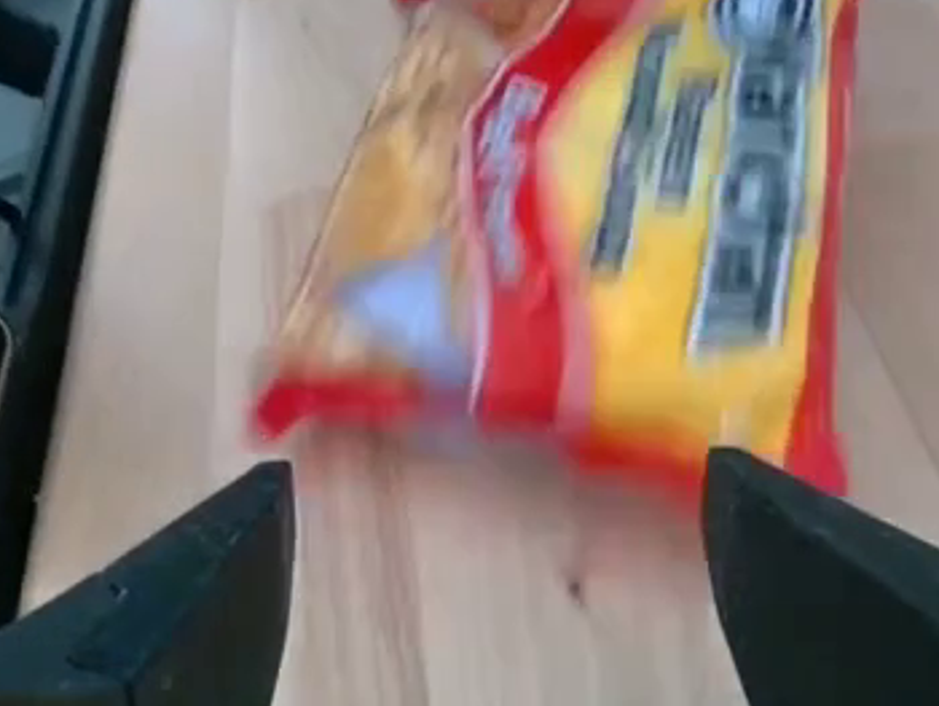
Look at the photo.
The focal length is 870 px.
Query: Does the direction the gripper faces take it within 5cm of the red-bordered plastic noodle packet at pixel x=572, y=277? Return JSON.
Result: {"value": true}
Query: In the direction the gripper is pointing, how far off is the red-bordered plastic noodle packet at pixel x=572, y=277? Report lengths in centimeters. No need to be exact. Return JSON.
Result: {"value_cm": 6}
